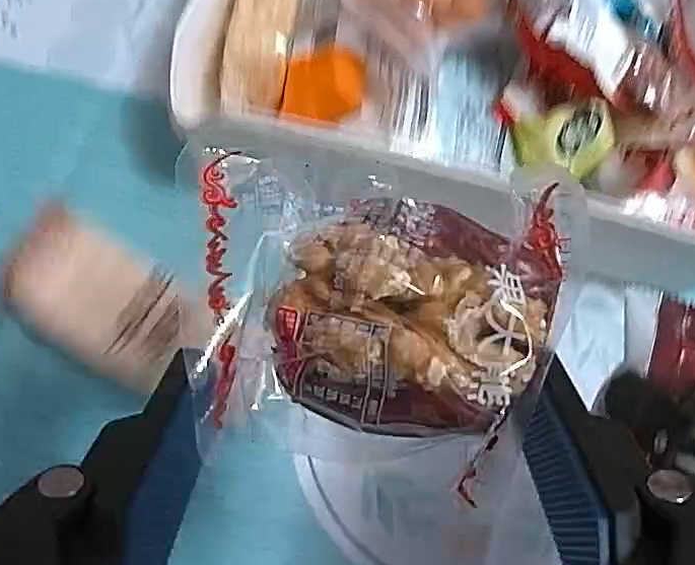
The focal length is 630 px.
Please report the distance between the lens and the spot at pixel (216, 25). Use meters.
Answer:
0.265 m or so.
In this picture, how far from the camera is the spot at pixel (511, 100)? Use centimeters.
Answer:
30.0 cm.
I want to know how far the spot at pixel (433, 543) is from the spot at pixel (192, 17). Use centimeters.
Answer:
The distance is about 25.6 cm.
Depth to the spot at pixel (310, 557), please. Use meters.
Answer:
Maybe 0.264 m.
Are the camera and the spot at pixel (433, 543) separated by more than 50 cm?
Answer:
no
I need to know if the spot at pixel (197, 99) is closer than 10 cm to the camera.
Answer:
no
